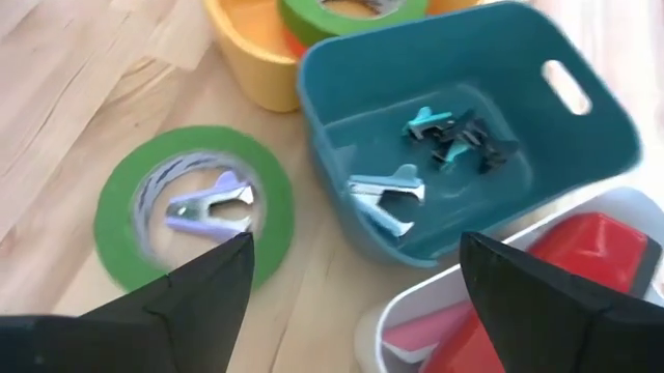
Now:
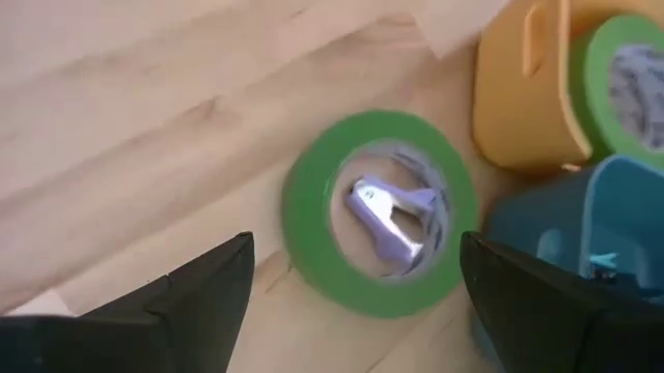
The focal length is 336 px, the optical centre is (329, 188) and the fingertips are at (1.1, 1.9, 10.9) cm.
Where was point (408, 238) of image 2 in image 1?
[233, 221]
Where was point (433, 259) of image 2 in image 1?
[261, 221]
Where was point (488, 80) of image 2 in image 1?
[230, 58]
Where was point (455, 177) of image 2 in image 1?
[244, 148]
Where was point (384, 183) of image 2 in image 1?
[194, 194]
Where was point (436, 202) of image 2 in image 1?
[244, 176]
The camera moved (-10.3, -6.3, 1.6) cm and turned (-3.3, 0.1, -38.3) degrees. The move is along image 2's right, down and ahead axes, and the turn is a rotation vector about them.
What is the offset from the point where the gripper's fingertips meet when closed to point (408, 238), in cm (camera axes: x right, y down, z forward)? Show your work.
Same point in image 1: (233, 221)
Lens distortion: small
Corrected for the turn = (233, 221) rotated by (3.3, -0.1, 38.3) degrees = (239, 136)
Disparity in x = 239 − 408 = -169 px
Pixels from centre = 239 − 329 = -90 px
Depth = (focal length × move right − pixels from centre × move ahead) ÷ disparity = (336 × (-10.3) − (-90) × 1.6) ÷ (-169) = (-3460.8 − (-144)) ÷ (-169) = -3316.8 ÷ (-169) = 19.6 cm
Right of the camera = (x − centre x) × depth ÷ focal length = (408 − 329) × 19.6 ÷ 336 = 4.6 cm
Down from the camera = (y − centre y) × depth ÷ focal length = (238 − 188) × 19.6 ÷ 336 = 2.9 cm
From the fingertips = (right, down, depth) − fingertips = (4.6, 2.9, 19.6) − (1.1, 1.9, 10.9) = (3.5, 1.0, 8.7) cm
Is that point where the fingertips would close? no
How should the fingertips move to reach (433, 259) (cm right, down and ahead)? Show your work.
Same point in image 1: (261, 221)
Lens distortion: small
Corrected for the turn = (261, 221) rotated by (3.3, -0.1, 38.3) degrees = (261, 154)
Disparity in x = 261 − 433 = -172 px
Pixels from centre = 261 − 329 = -68 px
Depth = (focal length × move right − pixels from centre × move ahead) ÷ disparity = (336 × (-10.3) − (-68) × 1.6) ÷ (-172) = (-3460.8 − (-108.8)) ÷ (-172) = -3352 ÷ (-172) = 19.5 cm
Right of the camera = (x − centre x) × depth ÷ focal length = (433 − 329) × 19.5 ÷ 336 = 6.0 cm
Down from the camera = (y − centre y) × depth ÷ focal length = (259 − 188) × 19.5 ÷ 336 = 4.1 cm
From the fingertips = (right, down, depth) − fingertips = (6.0, 4.1, 19.5) − (1.1, 1.9, 10.9) = (4.9, 2.2, 8.6) cm
Is that point where the fingertips would close? no
